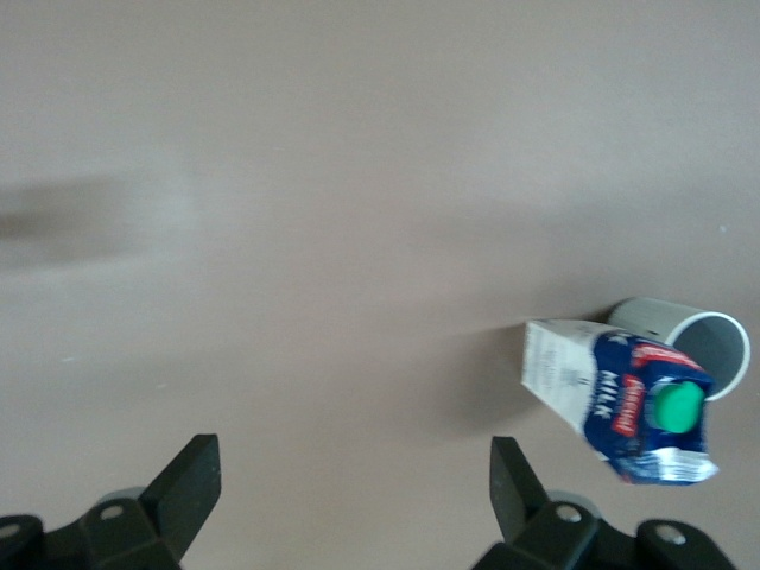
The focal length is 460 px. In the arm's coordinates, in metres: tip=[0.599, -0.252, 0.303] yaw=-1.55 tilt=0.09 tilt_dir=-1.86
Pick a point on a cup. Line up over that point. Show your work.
Cup: pixel (708, 335)
Going straight down, the gripper lands at: (347, 316)
Gap right in the picture ~ 0.349 m
Gap up in the picture ~ -0.021 m
Picture right, in the arm's axes = (cos(yaw), sin(yaw)) = (cos(-1.55), sin(-1.55)) = (0.021, -1.000)
Picture up, in the arm's axes = (-sin(yaw), cos(yaw)) = (1.000, 0.021)
Move = gap right * picture right + gap up * picture up = 0.349 * (0.021, -1.000) + (-0.021) * (1.000, 0.021) = (-0.014, -0.349) m
Goal = tip + move = (0.599, -0.252) + (-0.014, -0.349) = (0.585, -0.601) m
Distance to move = sqrt((-0.014)**2 + (-0.349)**2) = 0.349 m
Already lined up (within 0.02 m)? 0.349 >= 0.02, so no
